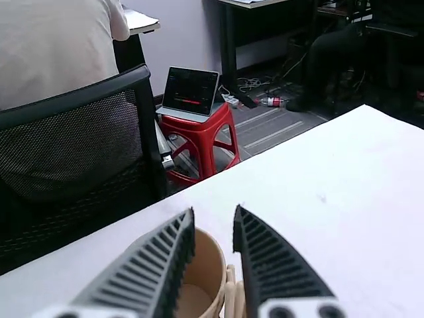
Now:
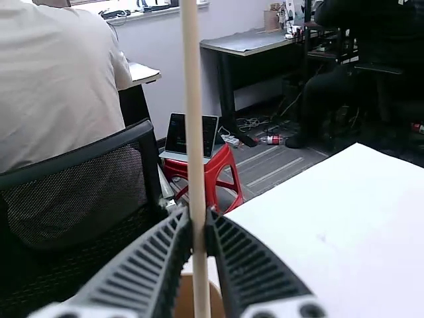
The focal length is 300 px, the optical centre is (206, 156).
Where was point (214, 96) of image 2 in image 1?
[215, 52]
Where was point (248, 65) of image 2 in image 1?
[253, 19]
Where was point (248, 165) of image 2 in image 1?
[246, 127]
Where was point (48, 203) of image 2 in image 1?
[38, 151]
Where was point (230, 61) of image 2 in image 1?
[235, 13]
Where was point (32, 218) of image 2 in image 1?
[22, 166]
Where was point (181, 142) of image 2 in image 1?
[179, 98]
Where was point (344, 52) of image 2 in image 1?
[356, 9]
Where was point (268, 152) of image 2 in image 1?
[268, 114]
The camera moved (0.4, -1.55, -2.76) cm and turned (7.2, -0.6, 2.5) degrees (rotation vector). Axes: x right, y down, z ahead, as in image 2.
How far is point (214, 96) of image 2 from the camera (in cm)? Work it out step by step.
In image 1: (215, 52)
Lens distortion: small
Without the rotation = (215, 52) rotated by (-7.2, 0.6, -2.5) degrees = (214, 92)
Shift in y = 92 - 96 = -4 px, too small to triangulate
Depth ~ 229.0 cm
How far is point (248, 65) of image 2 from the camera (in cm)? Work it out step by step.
In image 1: (253, 19)
Lens distortion: small
Without the rotation = (253, 19) rotated by (-7.2, 0.6, -2.5) degrees = (249, 60)
Shift in y = 60 - 65 = -5 px, too small to triangulate
Depth ~ 220.5 cm
